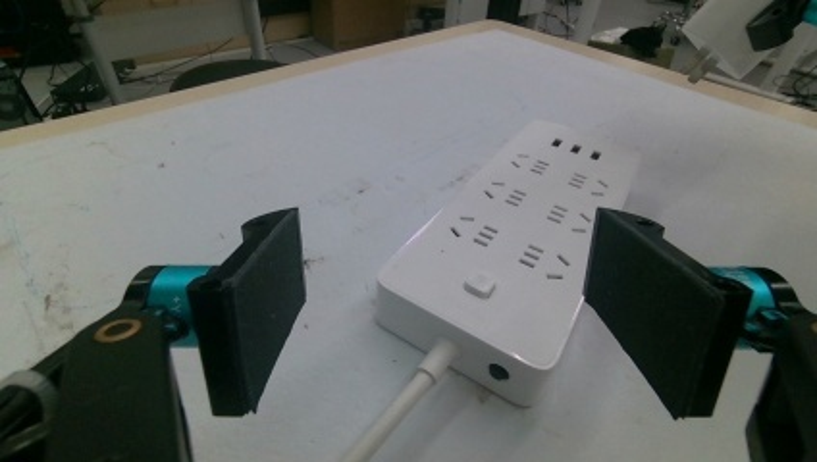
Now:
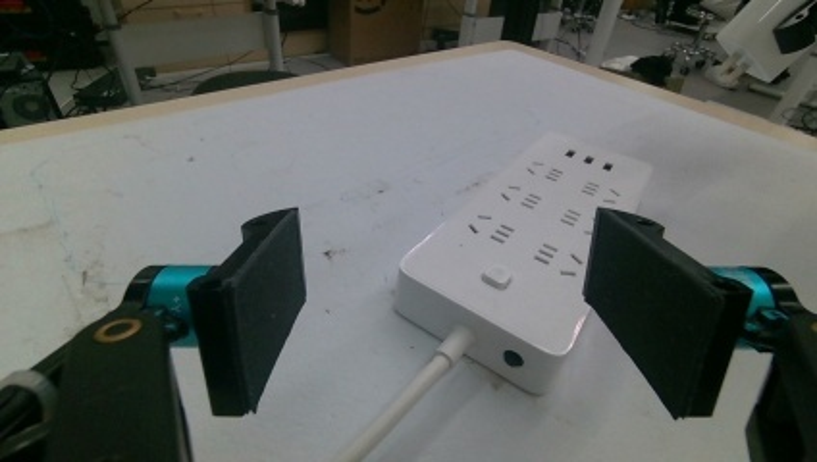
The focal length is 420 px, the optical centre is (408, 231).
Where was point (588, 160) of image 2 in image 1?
[575, 149]
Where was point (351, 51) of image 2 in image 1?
[335, 34]
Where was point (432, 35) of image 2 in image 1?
[418, 14]
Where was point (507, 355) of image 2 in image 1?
[492, 368]
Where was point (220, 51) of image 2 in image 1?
[200, 39]
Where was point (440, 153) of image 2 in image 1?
[422, 146]
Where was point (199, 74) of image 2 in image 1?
[180, 64]
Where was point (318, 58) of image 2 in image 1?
[302, 43]
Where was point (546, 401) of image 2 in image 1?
[534, 412]
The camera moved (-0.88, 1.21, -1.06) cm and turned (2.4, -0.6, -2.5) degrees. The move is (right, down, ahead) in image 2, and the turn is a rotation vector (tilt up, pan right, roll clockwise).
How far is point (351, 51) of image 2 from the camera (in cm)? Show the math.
Match in image 1: (335, 34)
Lens distortion: small
Without the rotation = (335, 34) rotated by (-2.4, 0.6, 2.5) degrees = (349, 53)
Disparity in x = 349 - 351 = -2 px, too small to triangulate
Depth by eye: about 254.6 cm
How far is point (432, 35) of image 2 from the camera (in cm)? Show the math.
Match in image 1: (418, 14)
Lens distortion: small
Without the rotation = (418, 14) rotated by (-2.4, 0.6, 2.5) degrees = (431, 36)
Disparity in x = 431 - 432 = -1 px, too small to triangulate
Depth by eye: about 299.1 cm
